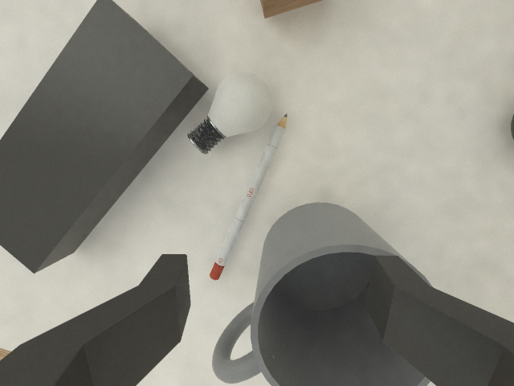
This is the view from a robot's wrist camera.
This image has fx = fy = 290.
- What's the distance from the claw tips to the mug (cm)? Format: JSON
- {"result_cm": 11.7}
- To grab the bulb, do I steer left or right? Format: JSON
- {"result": "left"}
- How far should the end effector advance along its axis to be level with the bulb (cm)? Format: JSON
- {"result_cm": 7.9}
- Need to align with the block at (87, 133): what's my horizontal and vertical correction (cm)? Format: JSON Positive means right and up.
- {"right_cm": -10.0, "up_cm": 3.7}
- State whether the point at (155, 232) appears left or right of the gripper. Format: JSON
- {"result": "left"}
